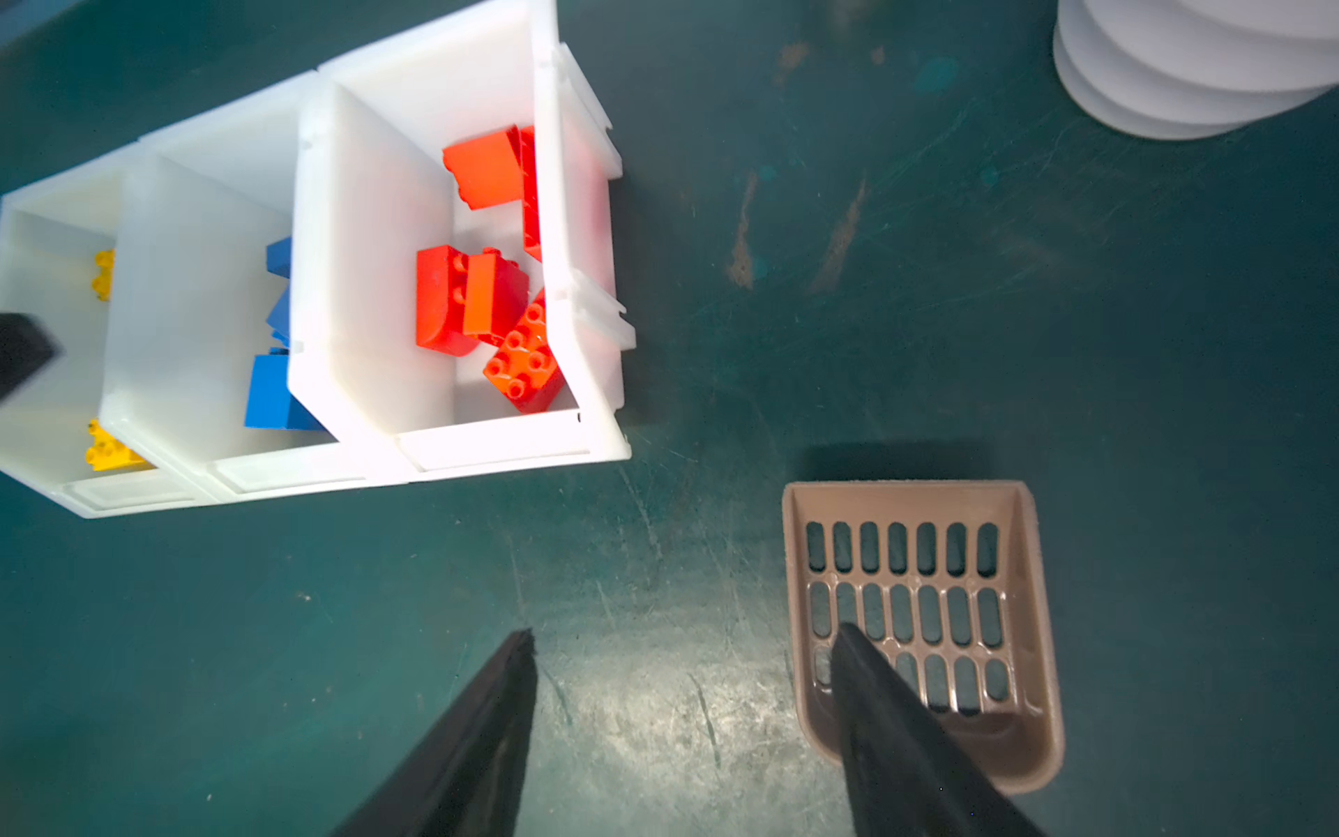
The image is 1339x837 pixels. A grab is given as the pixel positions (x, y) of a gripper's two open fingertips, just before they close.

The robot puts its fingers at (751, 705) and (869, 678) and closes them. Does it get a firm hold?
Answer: Yes

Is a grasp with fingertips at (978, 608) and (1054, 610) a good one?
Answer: Yes

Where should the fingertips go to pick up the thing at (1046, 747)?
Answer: [[838, 624], [1058, 585]]

